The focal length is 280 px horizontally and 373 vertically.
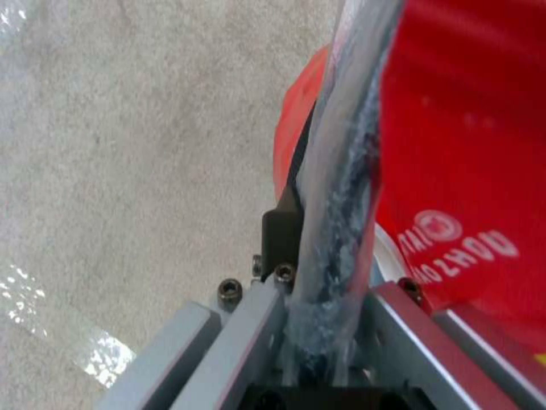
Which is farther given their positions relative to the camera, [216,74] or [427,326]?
[216,74]

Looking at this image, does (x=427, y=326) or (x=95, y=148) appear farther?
(x=95, y=148)

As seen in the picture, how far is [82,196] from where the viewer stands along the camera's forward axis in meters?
0.39

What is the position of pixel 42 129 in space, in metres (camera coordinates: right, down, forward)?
(-0.330, -0.081, 0.395)

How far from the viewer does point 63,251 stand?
1.249 feet

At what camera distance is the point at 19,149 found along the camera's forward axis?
15.23 inches

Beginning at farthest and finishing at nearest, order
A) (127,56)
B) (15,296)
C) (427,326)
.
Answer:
(127,56) > (15,296) > (427,326)

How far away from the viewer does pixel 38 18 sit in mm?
407

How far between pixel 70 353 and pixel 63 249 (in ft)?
0.34

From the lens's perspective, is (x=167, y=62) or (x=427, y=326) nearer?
(x=427, y=326)

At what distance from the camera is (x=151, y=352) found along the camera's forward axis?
73mm

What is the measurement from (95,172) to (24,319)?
0.17 metres

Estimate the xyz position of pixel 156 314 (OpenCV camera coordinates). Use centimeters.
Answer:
(-16.3, 11.6, 39.1)

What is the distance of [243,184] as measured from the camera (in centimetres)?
43.5

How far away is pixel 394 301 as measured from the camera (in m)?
0.09

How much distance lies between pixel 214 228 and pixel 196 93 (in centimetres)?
16.4

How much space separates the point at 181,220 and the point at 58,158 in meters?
0.19

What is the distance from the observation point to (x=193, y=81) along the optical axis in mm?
442

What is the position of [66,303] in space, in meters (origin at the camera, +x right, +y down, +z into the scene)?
(-0.279, 0.101, 0.373)

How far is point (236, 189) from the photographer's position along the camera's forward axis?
0.43 metres

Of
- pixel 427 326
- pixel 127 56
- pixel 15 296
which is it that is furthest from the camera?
pixel 127 56

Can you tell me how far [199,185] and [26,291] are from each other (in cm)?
25.1

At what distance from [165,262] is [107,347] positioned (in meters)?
0.11
